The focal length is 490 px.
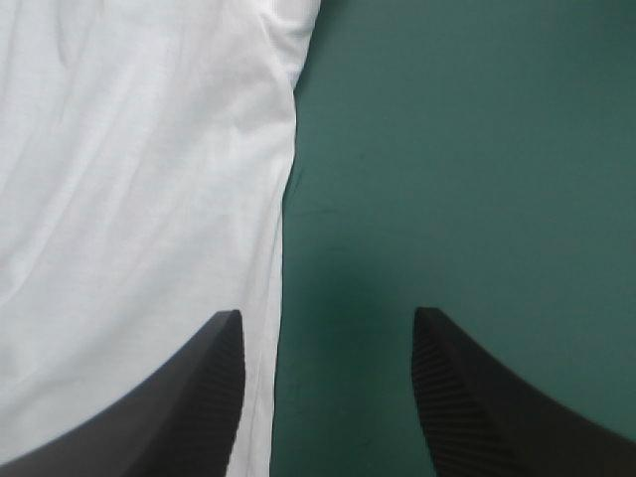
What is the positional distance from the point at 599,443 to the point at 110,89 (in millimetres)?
300

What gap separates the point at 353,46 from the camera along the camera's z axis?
0.295m

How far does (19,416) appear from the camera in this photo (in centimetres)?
28.1

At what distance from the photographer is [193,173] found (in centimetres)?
29.0

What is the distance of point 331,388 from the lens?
0.910ft

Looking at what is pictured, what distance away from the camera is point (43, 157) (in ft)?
0.968

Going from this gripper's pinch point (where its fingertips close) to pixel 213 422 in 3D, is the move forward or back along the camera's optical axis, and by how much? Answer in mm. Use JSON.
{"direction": "back", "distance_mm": 27}

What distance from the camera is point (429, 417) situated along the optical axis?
0.106 meters

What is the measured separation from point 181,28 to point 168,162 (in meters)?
0.084

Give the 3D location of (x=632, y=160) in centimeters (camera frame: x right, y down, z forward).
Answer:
(17.9, -3.1, 28.1)

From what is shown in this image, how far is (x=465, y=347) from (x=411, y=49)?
0.235 meters

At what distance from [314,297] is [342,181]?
0.070m

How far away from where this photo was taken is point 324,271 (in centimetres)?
28.3

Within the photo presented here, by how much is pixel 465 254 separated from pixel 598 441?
0.220 m

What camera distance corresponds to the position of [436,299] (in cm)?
27.9

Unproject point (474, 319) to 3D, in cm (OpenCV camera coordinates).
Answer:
(8.8, 5.8, 27.7)

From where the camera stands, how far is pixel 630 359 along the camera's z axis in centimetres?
27.1

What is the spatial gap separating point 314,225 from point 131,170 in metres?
0.114

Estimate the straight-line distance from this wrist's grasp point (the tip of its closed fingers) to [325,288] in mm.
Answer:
160

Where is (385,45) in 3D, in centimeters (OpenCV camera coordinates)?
(4.1, -10.2, 29.5)

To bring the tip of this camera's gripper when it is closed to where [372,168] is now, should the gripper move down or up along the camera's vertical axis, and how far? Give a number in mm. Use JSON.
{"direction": "up", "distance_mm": 60}

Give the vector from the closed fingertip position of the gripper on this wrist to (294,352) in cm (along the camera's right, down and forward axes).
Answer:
(-1.4, 4.6, 15.8)
